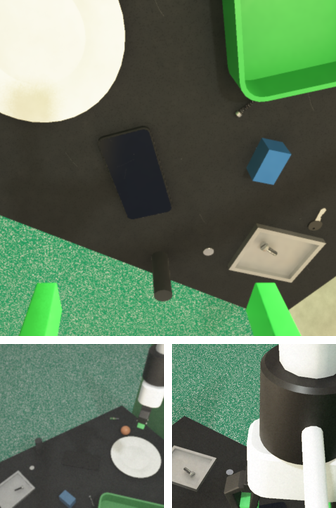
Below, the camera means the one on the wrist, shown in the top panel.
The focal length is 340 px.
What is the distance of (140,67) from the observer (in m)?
0.41

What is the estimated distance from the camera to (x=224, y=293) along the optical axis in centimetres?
67.6

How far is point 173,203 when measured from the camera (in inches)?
21.17

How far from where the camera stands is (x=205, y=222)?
1.857ft

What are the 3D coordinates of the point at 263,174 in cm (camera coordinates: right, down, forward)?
(12.7, 0.9, 48.1)

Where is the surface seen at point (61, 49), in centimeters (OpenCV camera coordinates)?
(-12.3, -13.7, 38.6)

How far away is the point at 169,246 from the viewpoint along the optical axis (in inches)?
23.27

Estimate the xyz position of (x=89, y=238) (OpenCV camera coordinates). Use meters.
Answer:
(-0.132, 0.117, 0.565)

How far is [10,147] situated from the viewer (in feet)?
1.49

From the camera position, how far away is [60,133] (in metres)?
0.45

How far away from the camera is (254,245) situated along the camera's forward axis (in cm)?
60.2

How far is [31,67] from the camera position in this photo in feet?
1.29
